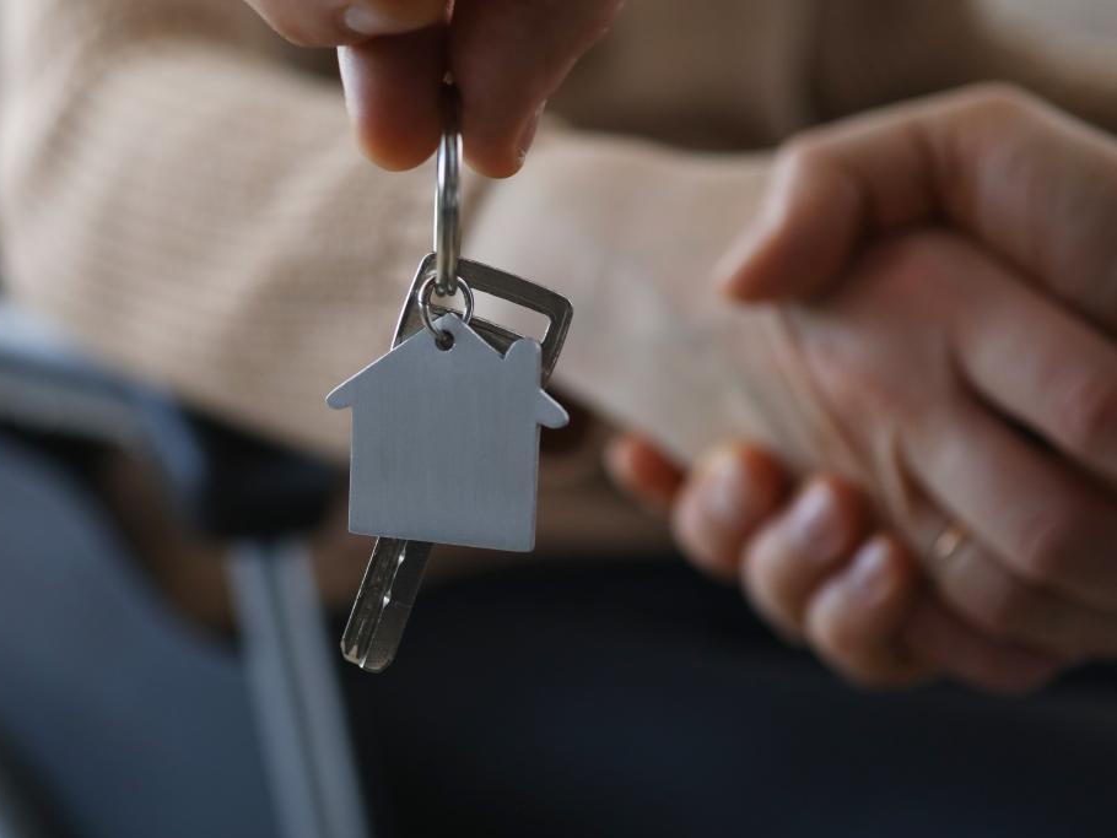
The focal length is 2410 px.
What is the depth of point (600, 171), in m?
0.47
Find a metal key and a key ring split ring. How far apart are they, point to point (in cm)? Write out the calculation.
Metal key: pixel (451, 279), depth: about 31.5 cm
Key ring split ring: pixel (447, 195), depth: about 30.8 cm
Offset across the image: about 1.0 cm
Depth offset = 31.5 - 30.8 = 0.7 cm
Straight-line distance = sqrt(offset across the image^2 + depth offset^2) = sqrt(1.0^2 + 0.7^2) = 1.2 cm
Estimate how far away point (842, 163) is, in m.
0.43
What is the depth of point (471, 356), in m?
0.31
